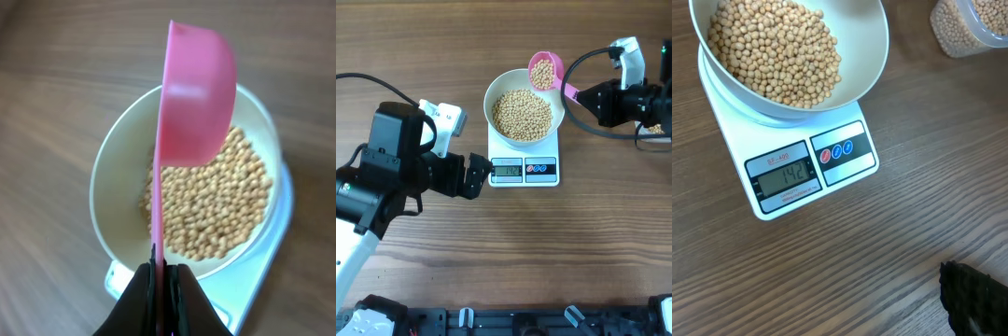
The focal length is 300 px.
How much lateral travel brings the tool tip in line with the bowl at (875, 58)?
Maybe 0.060 m to the right.
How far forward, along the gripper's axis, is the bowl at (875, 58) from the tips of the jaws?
Something like 0.217 m.
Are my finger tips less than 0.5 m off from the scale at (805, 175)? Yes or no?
yes
